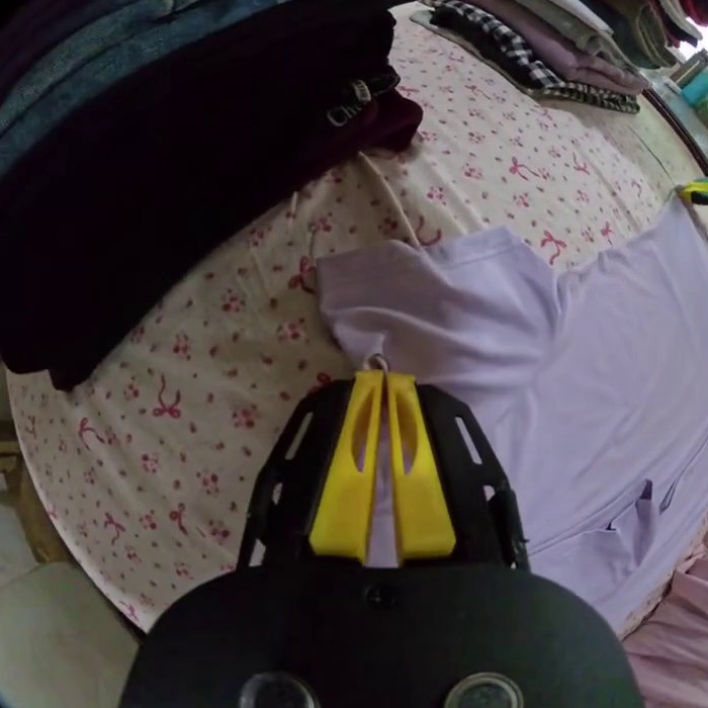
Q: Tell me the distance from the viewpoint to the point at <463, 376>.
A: about 0.195 meters
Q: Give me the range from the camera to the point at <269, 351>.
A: about 0.200 meters
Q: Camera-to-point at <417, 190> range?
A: about 0.218 meters
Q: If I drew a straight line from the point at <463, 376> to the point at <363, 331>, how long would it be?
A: about 0.079 meters
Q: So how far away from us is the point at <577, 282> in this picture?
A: about 0.207 meters
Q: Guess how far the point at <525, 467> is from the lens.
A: about 0.185 meters
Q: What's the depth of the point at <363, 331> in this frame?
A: about 0.199 meters
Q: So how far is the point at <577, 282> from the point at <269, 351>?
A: about 0.271 meters
